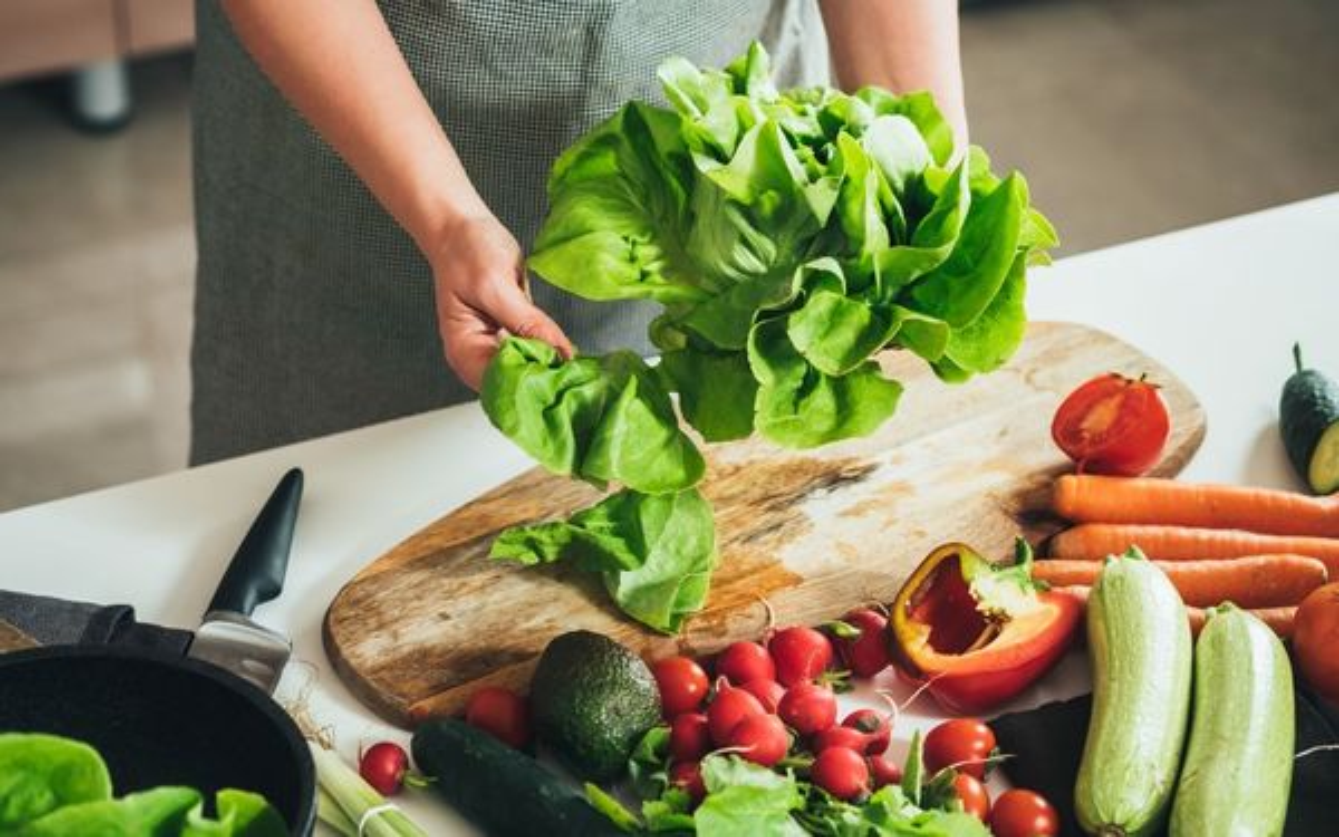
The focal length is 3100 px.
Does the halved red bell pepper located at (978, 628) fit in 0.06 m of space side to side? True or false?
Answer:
False
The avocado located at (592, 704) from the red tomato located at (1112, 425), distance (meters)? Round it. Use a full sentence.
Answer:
The real-world distance between the avocado located at (592, 704) and the red tomato located at (1112, 425) is approximately 0.4 m.
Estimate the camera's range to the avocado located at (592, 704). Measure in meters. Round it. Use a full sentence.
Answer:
From where the picture was taken, the avocado located at (592, 704) is about 1.6 m away.
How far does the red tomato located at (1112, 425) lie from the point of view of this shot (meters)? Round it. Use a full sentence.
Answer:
The z-distance from the camera to the red tomato located at (1112, 425) is 1.8 m.
